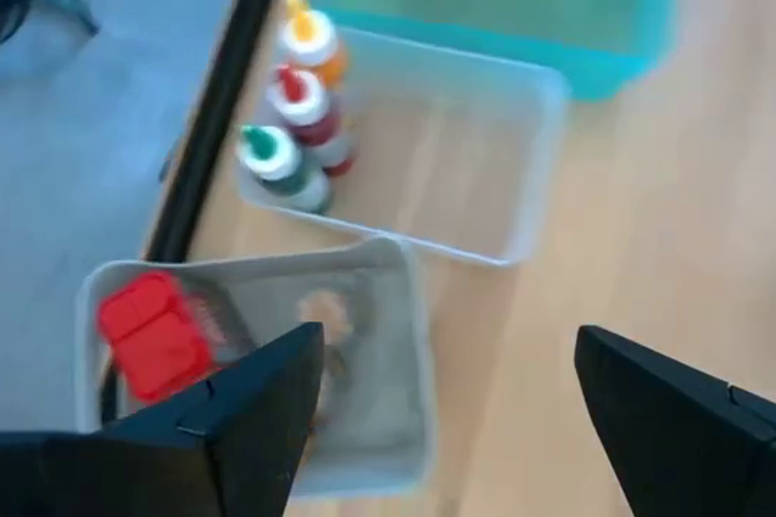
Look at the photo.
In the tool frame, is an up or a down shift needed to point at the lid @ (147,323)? down
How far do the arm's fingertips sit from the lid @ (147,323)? 8.2 in
